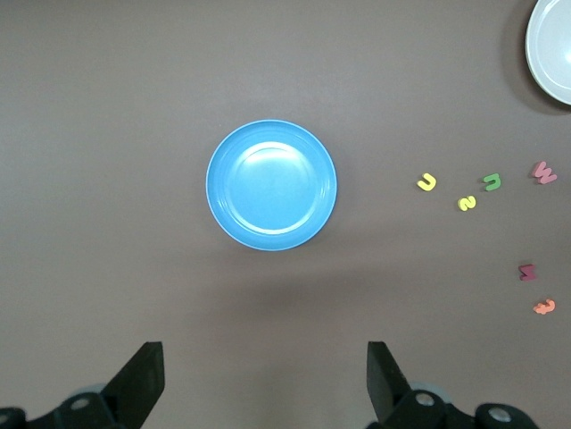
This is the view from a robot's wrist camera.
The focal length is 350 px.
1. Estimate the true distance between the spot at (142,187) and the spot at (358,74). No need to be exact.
Looks like 38 centimetres.
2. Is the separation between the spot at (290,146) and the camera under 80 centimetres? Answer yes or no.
Yes
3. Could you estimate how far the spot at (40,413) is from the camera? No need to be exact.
Roughly 61 centimetres from the viewpoint.
